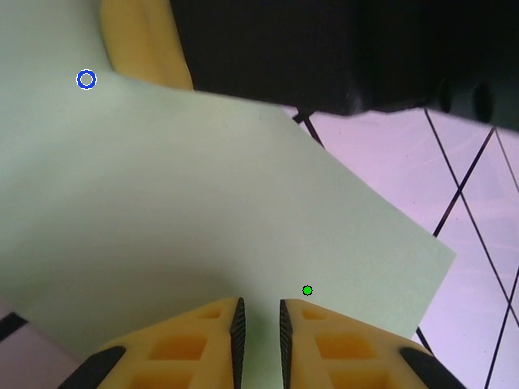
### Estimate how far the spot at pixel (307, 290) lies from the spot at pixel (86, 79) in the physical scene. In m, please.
0.100 metres

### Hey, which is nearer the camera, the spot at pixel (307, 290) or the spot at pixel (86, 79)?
the spot at pixel (86, 79)

